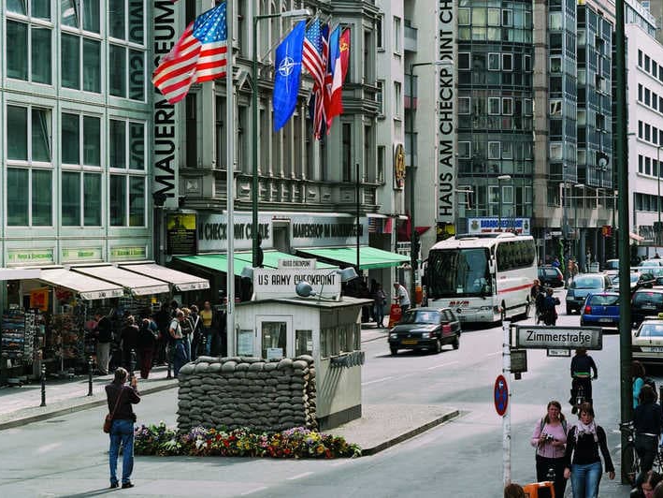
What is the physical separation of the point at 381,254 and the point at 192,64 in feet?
96.9

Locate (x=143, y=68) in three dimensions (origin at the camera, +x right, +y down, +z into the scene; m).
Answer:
(-5.75, -5.50, 40.43)

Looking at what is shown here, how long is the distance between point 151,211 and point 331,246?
17.1 m

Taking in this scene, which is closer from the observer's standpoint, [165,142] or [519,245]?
[165,142]

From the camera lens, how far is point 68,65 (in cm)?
3641

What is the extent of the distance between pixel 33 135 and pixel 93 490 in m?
17.5

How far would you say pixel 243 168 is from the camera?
47.6 metres

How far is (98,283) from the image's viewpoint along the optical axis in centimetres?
3506

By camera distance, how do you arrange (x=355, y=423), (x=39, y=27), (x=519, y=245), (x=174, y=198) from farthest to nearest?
(x=519, y=245), (x=174, y=198), (x=39, y=27), (x=355, y=423)

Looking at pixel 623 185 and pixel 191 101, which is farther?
pixel 191 101

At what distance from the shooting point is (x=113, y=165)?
129 ft

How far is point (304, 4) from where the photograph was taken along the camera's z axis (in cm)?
5439

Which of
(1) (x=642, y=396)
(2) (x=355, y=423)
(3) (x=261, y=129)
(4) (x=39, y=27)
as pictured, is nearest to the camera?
(1) (x=642, y=396)

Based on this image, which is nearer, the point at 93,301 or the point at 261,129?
the point at 93,301

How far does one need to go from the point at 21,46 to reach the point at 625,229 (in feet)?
64.7

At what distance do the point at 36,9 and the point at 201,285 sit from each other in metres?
9.88

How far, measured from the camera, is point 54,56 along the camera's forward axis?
1399 inches

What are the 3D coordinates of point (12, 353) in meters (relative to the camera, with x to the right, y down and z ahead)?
(-7.91, 2.59, 32.83)

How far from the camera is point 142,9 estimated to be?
132ft

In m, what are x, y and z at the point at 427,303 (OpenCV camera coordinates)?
(4.02, 2.29, 55.12)

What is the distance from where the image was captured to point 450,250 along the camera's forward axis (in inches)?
2171

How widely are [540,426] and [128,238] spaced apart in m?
24.5

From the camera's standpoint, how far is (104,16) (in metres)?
38.2
